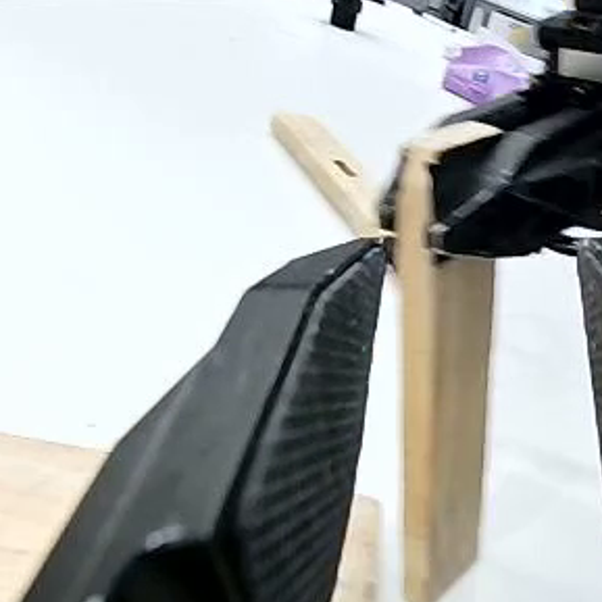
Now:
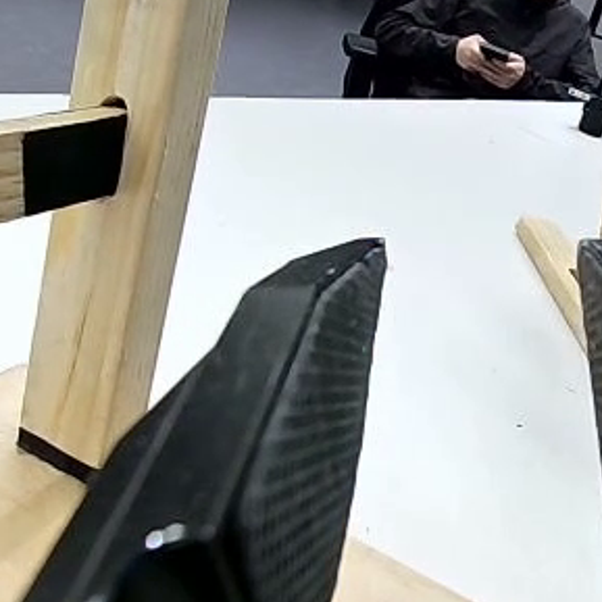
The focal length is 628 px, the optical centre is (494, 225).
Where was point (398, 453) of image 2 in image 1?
[173, 360]
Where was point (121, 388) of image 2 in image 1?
out of view
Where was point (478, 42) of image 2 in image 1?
out of view
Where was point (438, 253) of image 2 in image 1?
[186, 159]
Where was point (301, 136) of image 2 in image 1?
out of view
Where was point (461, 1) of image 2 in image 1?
out of view
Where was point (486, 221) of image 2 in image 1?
[238, 122]
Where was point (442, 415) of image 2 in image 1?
[218, 316]
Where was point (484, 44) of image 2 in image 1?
out of view
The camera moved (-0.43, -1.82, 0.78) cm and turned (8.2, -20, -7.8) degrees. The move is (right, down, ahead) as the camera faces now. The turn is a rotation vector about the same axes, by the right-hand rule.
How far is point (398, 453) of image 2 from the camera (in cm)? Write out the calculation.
Same point in image 1: (173, 360)
Lens distortion: small
Corrected for the turn = (173, 360) rotated by (-8.2, 20, 7.8) degrees = (390, 410)
Disparity in y = 410 - 453 = -43 px
Pixels from centre = 410 - 225 = 185 px
Depth = (focal length * move down - pixels from centre * move ahead) / disparity = (628 * (-1.82) - 185 * 0.78) / (-43) = (-1142.96 - 144.3) / (-43) = -1287.26 / (-43) = 29.9 cm
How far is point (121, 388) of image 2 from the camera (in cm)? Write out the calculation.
Same point in image 1: out of view, so can't triangulate
Estimated depth ≈ 20.5 cm
